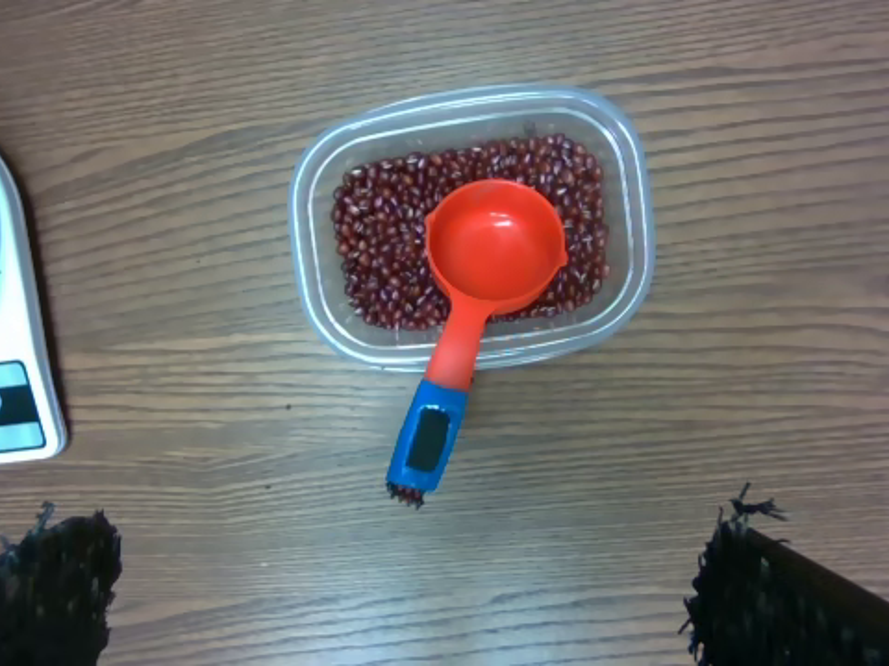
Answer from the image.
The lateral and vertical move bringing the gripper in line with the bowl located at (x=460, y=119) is 19 mm right and 46 mm up.
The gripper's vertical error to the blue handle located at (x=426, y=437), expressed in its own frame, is 77 mm down.
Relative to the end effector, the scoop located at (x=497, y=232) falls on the right.
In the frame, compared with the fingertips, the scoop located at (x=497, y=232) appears higher.
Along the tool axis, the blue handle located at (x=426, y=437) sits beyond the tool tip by 143 mm.
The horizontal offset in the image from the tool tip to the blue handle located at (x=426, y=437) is 4 mm right.
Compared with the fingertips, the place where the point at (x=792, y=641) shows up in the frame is lower.
